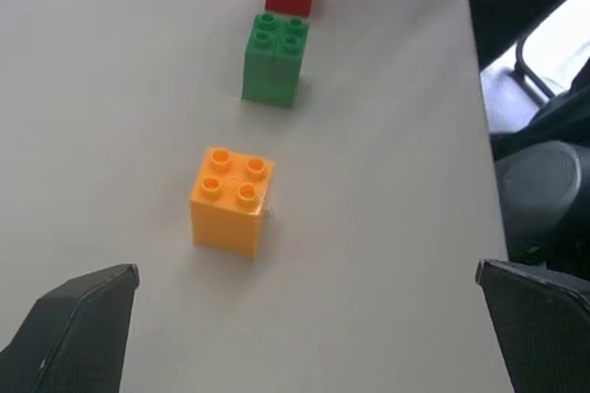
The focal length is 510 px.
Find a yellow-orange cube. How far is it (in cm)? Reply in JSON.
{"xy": [229, 195], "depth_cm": 20.9}
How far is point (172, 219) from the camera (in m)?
0.234
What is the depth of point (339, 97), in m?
0.284
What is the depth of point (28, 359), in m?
0.064
